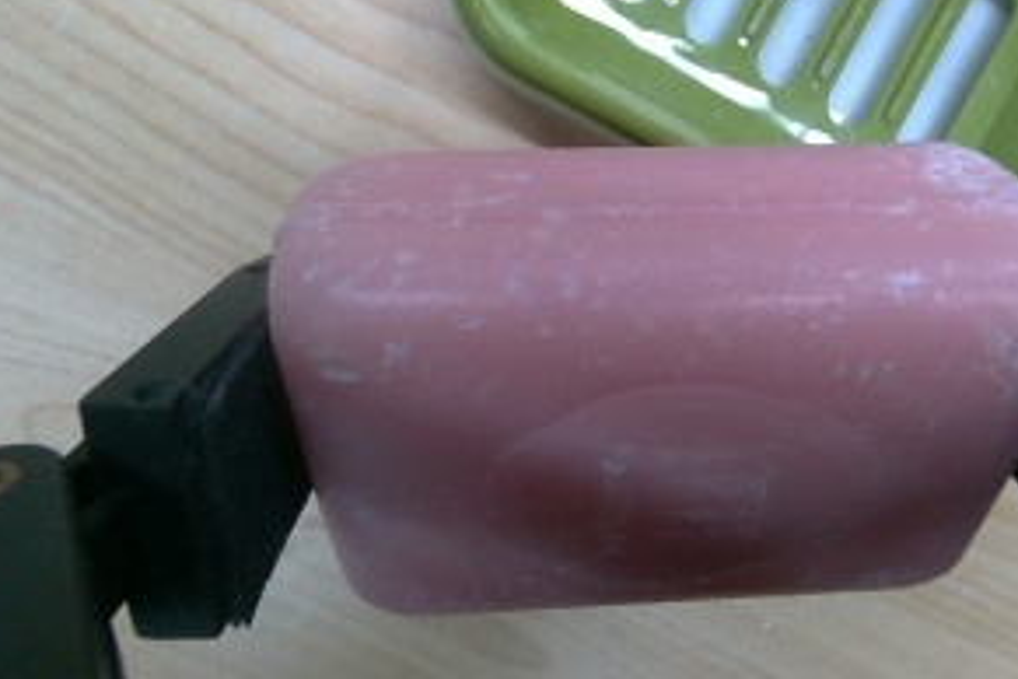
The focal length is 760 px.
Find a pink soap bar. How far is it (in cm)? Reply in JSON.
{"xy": [669, 369], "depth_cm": 6.3}
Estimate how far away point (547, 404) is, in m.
0.064
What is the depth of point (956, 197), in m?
0.067
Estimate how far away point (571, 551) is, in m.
0.076
